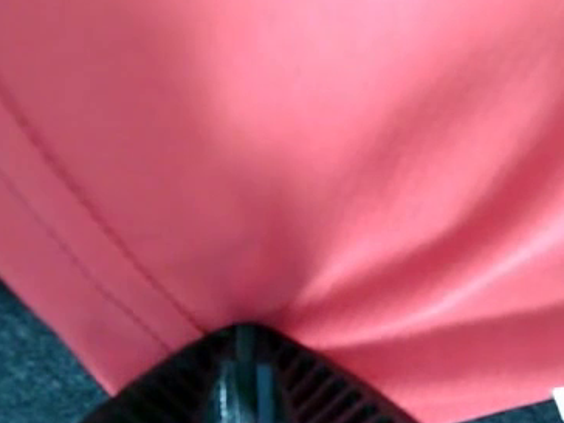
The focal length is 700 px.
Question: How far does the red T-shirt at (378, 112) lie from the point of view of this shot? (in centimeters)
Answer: 11.4 centimeters

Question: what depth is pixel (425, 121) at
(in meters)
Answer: 0.113 meters

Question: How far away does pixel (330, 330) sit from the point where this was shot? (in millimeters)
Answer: 132 millimeters

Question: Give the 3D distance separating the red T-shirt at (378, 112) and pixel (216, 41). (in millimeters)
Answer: 28 millimeters

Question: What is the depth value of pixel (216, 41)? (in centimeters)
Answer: 11.2 centimeters

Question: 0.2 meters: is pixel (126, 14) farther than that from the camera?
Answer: No

